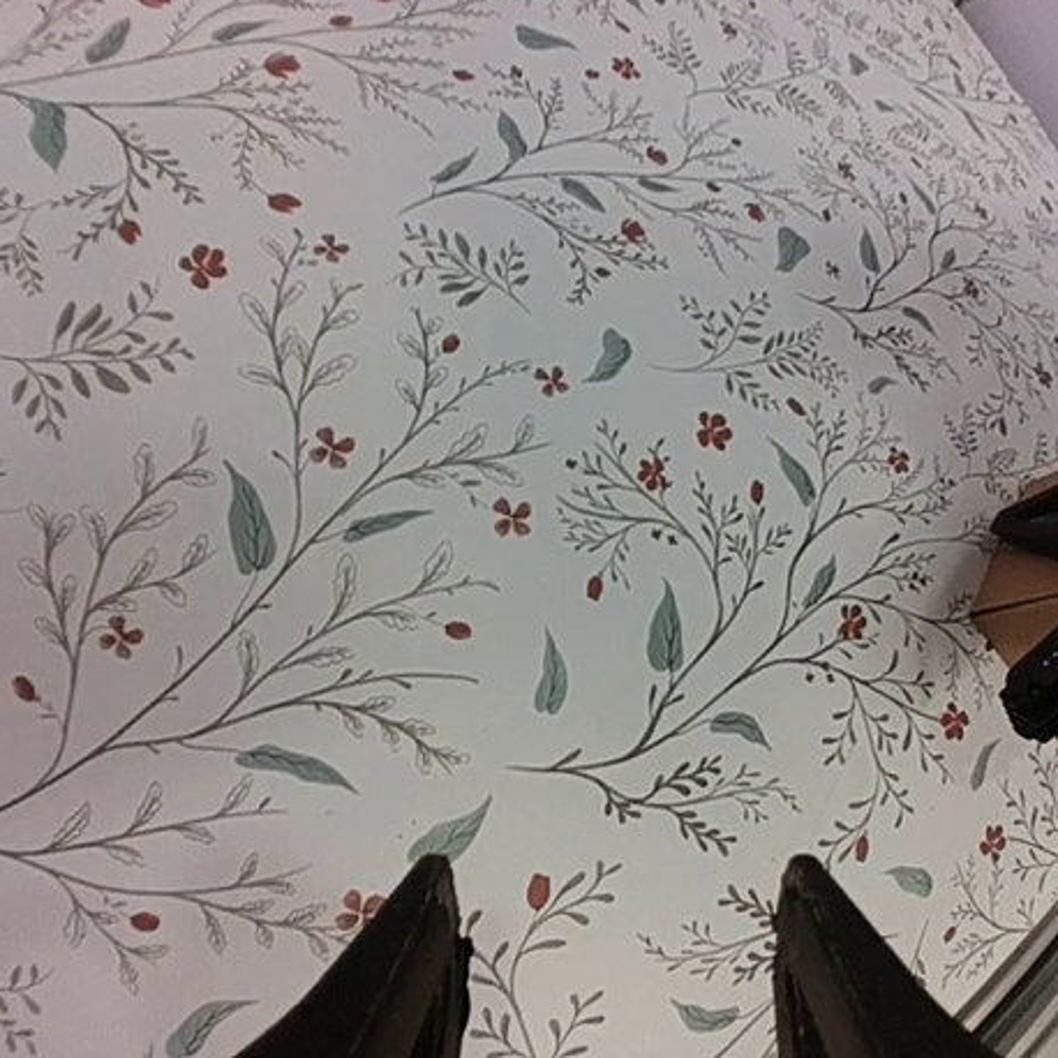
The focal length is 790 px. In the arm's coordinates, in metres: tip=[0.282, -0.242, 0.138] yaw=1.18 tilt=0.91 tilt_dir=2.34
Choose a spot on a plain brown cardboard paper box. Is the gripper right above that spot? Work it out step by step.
Plain brown cardboard paper box: pixel (1026, 597)
Going straight down, the gripper lands at: (400, 829)
Error right in the picture ≈ 0.264 m
Error up in the picture ≈ 0.089 m
Picture right, in the arm's axes = (cos(yaw), sin(yaw)) = (cos(1.18), sin(1.18)) = (0.381, 0.925)
Picture up, in the arm's axes = (-sin(yaw), cos(yaw)) = (-0.925, 0.381)
Move = error right · picture right + error up · picture up = 0.264 · (0.381, 0.925) + 0.089 · (-0.925, 0.381) = (0.018, 0.278) m
Goal = tip + move = (0.282, -0.242) + (0.018, 0.278) = (0.300, 0.036) m
Length of the move = √(0.018² + 0.278²) = 0.279 m
Lined up (within 0.02 m)? 0.279 ≥ 0.02, so no
